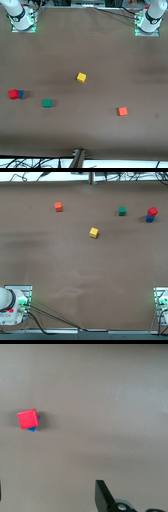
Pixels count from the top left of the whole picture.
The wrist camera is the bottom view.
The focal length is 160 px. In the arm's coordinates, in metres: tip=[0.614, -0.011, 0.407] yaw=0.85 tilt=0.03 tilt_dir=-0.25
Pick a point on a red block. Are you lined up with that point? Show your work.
Red block: pixel (27, 419)
Going straight down, the gripper lands at: (54, 425)
Gap right in the image ≈ -0.077 m
Gap up in the image ≈ 0.032 m
Image right, in the arm's axes = (cos(yaw), sin(yaw)) = (cos(0.85), sin(0.85)) = (0.660, 0.751)
Image up, in the arm's axes = (-sin(yaw), cos(yaw)) = (-0.751, 0.660)
Move = gap right · image right + gap up · image up = -0.077 · (0.660, 0.751) + 0.032 · (-0.751, 0.660) = (-0.075, -0.037) m
Target = tip + move = (0.614, -0.011) + (-0.075, -0.037) = (0.539, -0.048) m
Distance to move = √((-0.075)² + (-0.037)²) = 0.084 m
Lined up (within 0.02 m)? 0.084 ≥ 0.02, so no
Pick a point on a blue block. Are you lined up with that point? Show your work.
Blue block: pixel (32, 428)
Going straight down, the gripper lands at: (54, 425)
Gap right in the image ≈ -0.069 m
Gap up in the image ≈ -0.002 m
Image right, in the arm's axes = (cos(yaw), sin(yaw)) = (cos(0.85), sin(0.85)) = (0.660, 0.751)
Image up, in the arm's axes = (-sin(yaw), cos(yaw)) = (-0.751, 0.660)
Move = gap right · image right + gap up · image up = -0.069 · (0.660, 0.751) + (-0.002) · (-0.751, 0.660) = (-0.044, -0.053) m
Target = tip + move = (0.614, -0.011) + (-0.044, -0.053) = (0.570, -0.064) m
Distance to move = √((-0.044)² + (-0.053)²) = 0.069 m
Lined up (within 0.02 m)? 0.069 ≥ 0.02, so no
